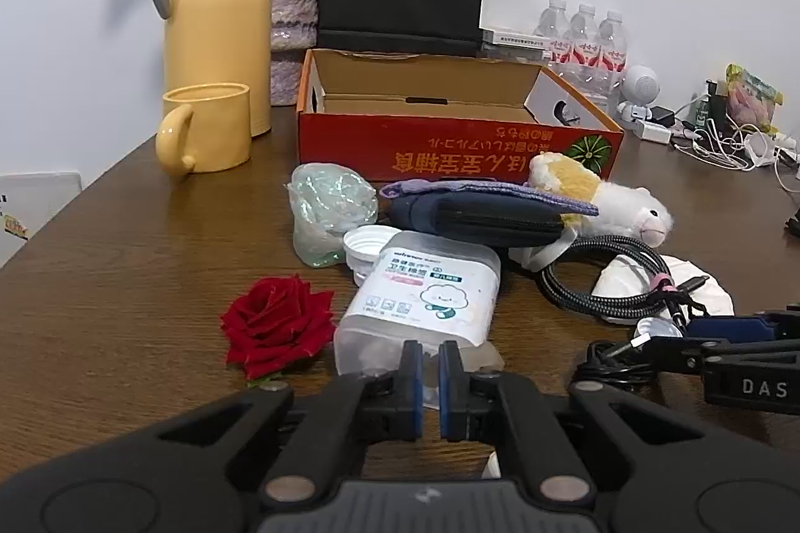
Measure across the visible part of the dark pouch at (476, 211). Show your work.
True size ≈ 2.5 cm
Edges: (474, 243), (478, 193)
Size in the image = √((478 − 474)² + (243 − 193)²) = 50 px
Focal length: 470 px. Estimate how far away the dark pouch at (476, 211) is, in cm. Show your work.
Depth = focal length × true size ÷ size in the image = 470 × 2.5 ÷ 50 = 23.5 cm
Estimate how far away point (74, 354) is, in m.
0.191
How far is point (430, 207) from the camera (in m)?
0.236
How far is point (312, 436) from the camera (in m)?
0.073
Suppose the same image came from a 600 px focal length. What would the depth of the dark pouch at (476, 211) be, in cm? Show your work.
Depth = focal length × true size ÷ size in the image = 600 × 2.5 ÷ 50 = 30.0 cm
